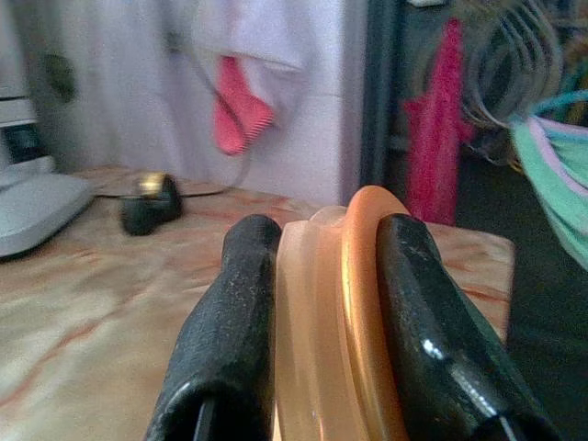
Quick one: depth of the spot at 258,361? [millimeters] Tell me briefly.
Looks like 59mm.

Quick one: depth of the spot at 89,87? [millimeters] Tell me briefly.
Looks like 849mm.

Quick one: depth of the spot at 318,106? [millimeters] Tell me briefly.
Looks like 630mm.

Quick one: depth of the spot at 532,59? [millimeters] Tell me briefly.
Looks like 515mm.

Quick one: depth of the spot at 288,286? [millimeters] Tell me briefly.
Looks like 79mm.

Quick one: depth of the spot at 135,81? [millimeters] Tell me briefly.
Looks like 689mm.

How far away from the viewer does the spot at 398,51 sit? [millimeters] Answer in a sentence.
That's 633mm.

